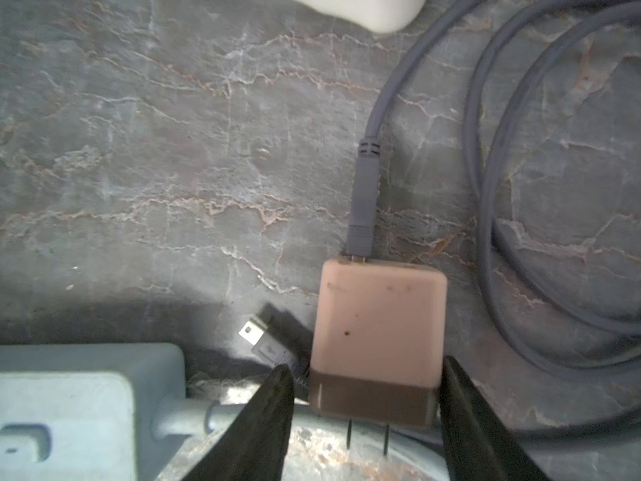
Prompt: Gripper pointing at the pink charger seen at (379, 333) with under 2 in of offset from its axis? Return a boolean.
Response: True

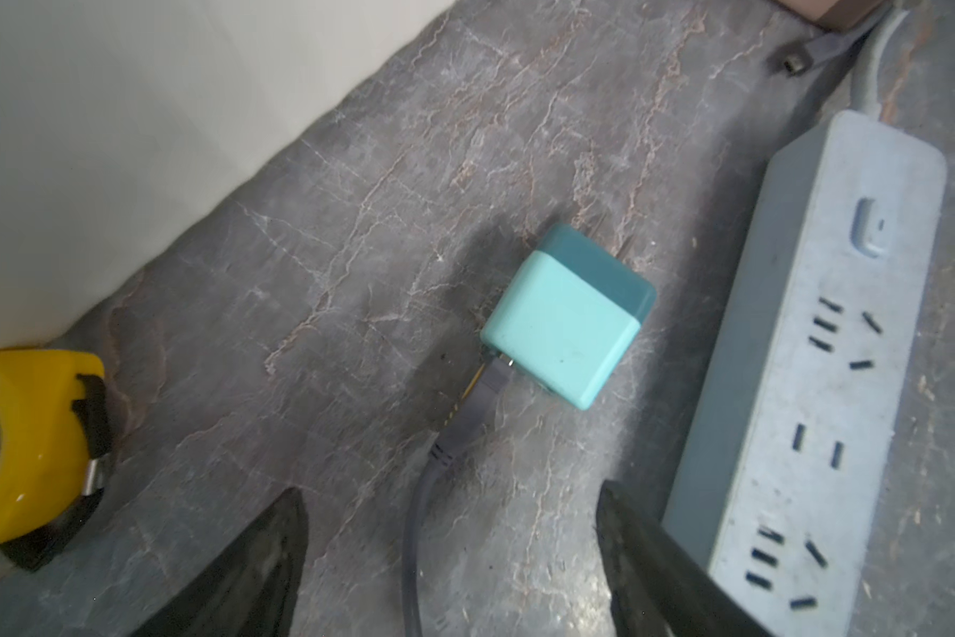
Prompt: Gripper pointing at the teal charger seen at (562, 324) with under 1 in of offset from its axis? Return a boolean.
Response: False

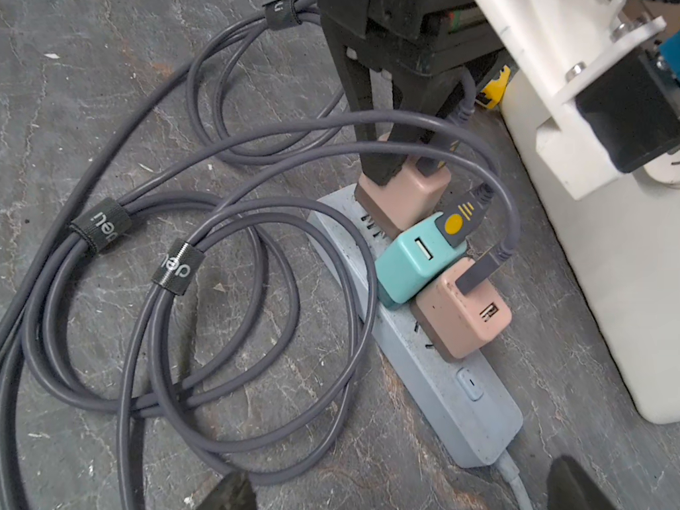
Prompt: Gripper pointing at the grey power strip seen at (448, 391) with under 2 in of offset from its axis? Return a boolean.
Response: False

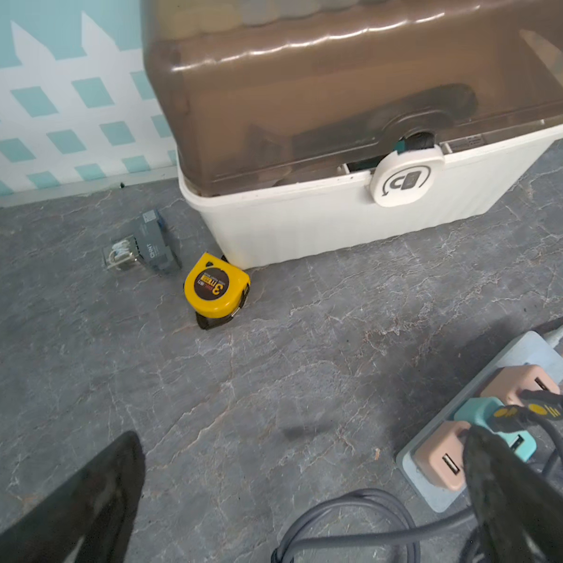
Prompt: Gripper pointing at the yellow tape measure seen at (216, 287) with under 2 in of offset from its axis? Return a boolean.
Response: False

